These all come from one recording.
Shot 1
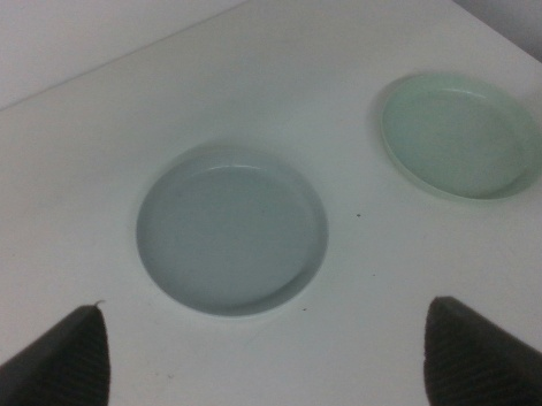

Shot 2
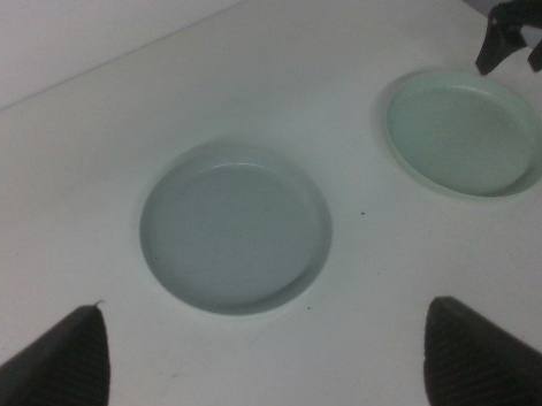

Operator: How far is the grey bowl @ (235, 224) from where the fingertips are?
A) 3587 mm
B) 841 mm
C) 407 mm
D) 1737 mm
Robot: C)
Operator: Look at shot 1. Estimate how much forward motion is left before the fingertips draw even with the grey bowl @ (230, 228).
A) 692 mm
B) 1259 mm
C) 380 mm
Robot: C)
